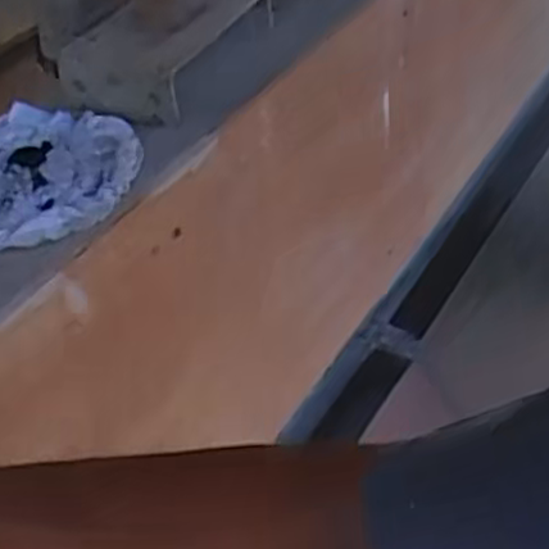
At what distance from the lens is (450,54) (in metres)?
1.08

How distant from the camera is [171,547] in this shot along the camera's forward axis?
40.1 centimetres

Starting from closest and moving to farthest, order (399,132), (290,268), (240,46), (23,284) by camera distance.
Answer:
1. (23,284)
2. (240,46)
3. (290,268)
4. (399,132)

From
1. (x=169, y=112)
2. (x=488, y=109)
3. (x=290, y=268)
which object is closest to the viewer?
(x=169, y=112)

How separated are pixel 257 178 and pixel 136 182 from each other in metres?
0.15

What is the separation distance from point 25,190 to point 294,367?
0.39 metres

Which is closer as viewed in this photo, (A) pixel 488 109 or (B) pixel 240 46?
(B) pixel 240 46

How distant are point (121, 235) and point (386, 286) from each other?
54.0cm

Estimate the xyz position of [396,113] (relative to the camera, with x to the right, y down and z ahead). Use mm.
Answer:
(131, -172, 996)

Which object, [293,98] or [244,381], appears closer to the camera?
[293,98]

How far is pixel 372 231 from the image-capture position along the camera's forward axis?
1019 millimetres

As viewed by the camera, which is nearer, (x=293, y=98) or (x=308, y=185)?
(x=293, y=98)

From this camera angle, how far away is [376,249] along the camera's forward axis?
3.390ft

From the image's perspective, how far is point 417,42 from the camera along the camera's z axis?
3.240 feet

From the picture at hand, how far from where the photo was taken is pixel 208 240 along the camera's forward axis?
69.6 cm

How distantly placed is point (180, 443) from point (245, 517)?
43.2 centimetres

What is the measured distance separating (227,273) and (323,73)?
197 millimetres

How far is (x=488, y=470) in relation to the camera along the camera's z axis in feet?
1.16

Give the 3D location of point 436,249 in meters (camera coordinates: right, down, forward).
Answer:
(0.204, -0.031, 1.166)

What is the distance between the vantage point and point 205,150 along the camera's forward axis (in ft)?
2.16

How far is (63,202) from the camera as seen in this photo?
0.59 metres

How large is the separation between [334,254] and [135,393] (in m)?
0.26

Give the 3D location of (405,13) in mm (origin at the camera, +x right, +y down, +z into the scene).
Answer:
(132, -261, 936)
